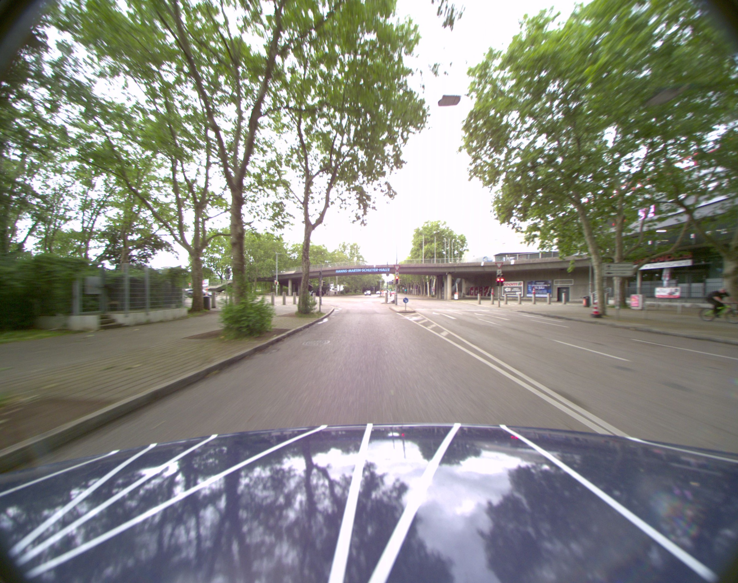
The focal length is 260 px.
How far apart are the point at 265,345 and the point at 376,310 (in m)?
16.9

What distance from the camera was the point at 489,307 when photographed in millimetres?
30260

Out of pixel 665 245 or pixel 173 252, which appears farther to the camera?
pixel 173 252

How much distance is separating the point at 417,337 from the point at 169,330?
33.2 ft

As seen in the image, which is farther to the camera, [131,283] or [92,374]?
[131,283]

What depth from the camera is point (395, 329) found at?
11910 mm

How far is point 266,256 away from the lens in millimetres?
61903

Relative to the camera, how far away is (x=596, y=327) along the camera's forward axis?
13894 mm

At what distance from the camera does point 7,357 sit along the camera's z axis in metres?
6.54

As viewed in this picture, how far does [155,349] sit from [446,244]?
239 ft

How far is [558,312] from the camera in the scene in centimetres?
2095

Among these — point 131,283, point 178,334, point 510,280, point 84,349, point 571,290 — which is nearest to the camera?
point 84,349

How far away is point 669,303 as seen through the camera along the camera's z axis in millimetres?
23996

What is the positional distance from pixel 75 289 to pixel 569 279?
4909 centimetres

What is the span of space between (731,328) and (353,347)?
1769cm

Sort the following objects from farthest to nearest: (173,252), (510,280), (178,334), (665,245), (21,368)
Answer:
(510,280)
(173,252)
(665,245)
(178,334)
(21,368)

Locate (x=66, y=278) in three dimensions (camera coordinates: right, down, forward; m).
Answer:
(-10.89, -0.57, 9.27)

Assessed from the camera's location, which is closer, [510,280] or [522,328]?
[522,328]

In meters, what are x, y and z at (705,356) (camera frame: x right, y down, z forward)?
(9.60, 1.79, 7.41)

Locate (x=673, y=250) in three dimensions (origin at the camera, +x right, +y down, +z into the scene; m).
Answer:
(24.03, -3.48, 20.52)

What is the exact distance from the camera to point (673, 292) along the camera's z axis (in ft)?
77.7

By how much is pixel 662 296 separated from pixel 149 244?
53.4 metres

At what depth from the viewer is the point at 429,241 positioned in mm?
65267
